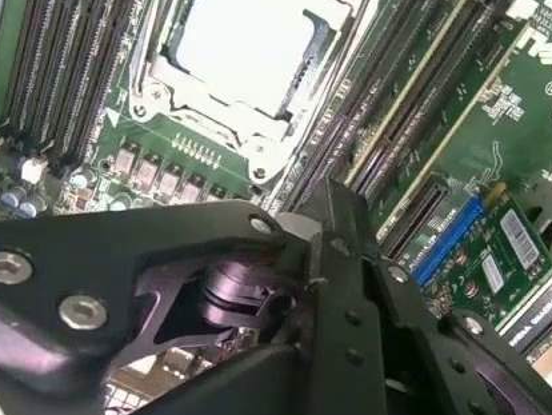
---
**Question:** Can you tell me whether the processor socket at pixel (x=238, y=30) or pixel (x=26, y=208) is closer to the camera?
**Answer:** The processor socket at pixel (x=238, y=30)

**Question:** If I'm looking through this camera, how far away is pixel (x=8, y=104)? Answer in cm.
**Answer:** ~22.9 cm

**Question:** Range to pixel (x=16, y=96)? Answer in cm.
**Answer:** ~22.8 cm

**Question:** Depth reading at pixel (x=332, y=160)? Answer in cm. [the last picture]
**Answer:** ~22.2 cm

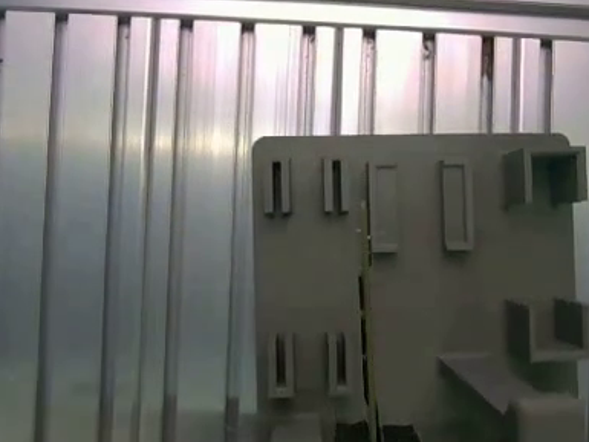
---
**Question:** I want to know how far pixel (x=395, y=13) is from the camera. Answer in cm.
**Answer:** ~39.5 cm

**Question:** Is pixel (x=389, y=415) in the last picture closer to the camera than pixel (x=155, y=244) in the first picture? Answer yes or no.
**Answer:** No

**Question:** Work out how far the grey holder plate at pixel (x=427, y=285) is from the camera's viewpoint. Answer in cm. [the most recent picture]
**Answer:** ~38.1 cm

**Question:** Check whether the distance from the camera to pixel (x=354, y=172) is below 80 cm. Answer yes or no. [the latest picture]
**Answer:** Yes

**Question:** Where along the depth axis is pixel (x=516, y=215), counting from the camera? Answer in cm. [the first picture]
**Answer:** ~18.6 cm

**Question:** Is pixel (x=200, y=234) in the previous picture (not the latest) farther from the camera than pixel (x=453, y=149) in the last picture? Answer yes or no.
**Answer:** No

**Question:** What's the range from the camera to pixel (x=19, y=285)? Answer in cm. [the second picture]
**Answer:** ~39.3 cm

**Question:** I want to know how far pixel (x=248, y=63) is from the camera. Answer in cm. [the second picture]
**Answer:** ~40.0 cm

